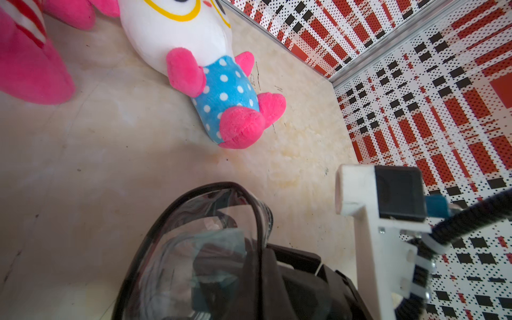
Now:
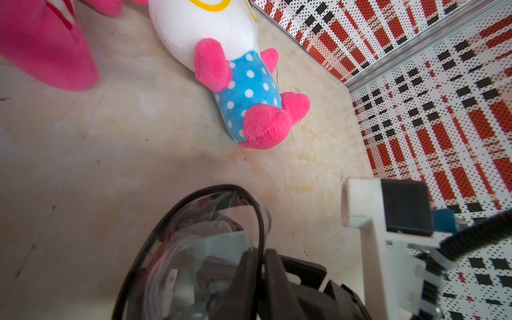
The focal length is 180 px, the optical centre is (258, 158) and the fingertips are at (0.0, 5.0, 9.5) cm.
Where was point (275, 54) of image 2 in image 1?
[251, 57]
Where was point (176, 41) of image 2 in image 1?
[149, 51]
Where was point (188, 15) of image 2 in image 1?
[159, 26]
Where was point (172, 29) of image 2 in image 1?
[143, 39]
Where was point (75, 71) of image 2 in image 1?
[50, 85]
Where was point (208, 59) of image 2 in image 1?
[179, 67]
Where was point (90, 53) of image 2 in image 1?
[64, 67]
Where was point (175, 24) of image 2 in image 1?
[147, 35]
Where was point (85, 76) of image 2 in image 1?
[61, 89]
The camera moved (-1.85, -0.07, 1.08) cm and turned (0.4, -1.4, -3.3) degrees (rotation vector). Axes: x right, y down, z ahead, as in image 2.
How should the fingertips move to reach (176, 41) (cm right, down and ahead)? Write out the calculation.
In image 1: (149, 51)
Lens distortion: small
With the camera's turn undone = (149, 51) rotated by (-0.4, 1.4, 3.3) degrees = (162, 48)
Shift in x = 162 - 176 = -14 px
Pixels from centre = 162 - 258 = -96 px
Depth = (focal length * move right - pixels from centre * move ahead) / shift = (180 * (-1.85) - (-96) * 1.08) / (-14) = (-333 - (-103.68)) / (-14) = -229.32 / (-14) = 16.4 cm
Right of the camera ~ -7.5 cm
Down from the camera ~ -10.0 cm
From the fingertips = (right, down, depth) - fingertips = (-7.5, -10.0, 16.4) - (0.0, 5.0, 9.5) = (-7.5, -15.0, 6.9) cm
Would the fingertips close on that exact spot? no
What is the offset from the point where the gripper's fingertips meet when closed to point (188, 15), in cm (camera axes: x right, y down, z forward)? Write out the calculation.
In image 1: (159, 26)
Lens distortion: small, but non-square pixels can throw off triangulation
Depth ~ 14.7 cm
Right of the camera ~ -5.7 cm
Down from the camera ~ -10.9 cm
From the fingertips = (right, down, depth) - fingertips = (-5.7, -10.9, 14.7) - (0.0, 5.0, 9.5) = (-5.7, -15.9, 5.2) cm
Would the fingertips close on that exact spot? no
